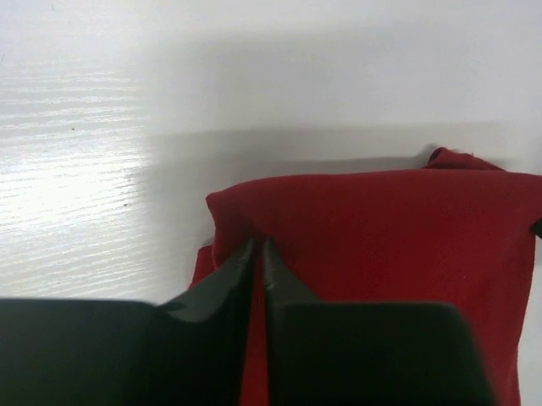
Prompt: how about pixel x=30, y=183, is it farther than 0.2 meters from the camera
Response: No.

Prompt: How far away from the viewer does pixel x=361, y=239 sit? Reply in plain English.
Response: Somewhere near 0.168 meters.

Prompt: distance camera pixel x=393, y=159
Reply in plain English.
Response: Looks like 0.209 meters.

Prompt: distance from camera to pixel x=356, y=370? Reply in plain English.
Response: Somewhere near 0.030 meters.

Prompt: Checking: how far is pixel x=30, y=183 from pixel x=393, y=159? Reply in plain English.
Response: Best guess: 0.200 meters.

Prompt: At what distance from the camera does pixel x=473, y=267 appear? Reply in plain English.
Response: The camera is 0.197 meters from pixel x=473, y=267.

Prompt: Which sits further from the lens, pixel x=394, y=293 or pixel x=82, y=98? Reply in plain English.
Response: Pixel x=394, y=293, I'd say.

